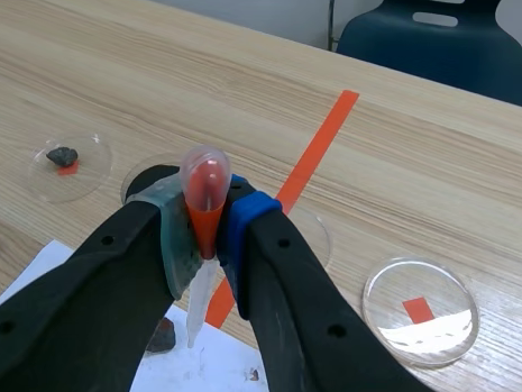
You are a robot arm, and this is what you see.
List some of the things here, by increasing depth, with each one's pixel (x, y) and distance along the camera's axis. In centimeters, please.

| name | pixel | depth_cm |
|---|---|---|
| dark rock | [164, 338] | 34.4 |
| clear petri dish | [421, 311] | 36.0 |
| orange tape strip | [418, 309] | 36.1 |
| orange tape strip | [221, 302] | 37.1 |
| clear petri dish | [312, 227] | 41.4 |
| dark rock | [63, 156] | 45.8 |
| clear petri dish | [45, 181] | 45.9 |
| orange tape strip | [72, 170] | 46.8 |
| clear petri dish | [173, 160] | 47.1 |

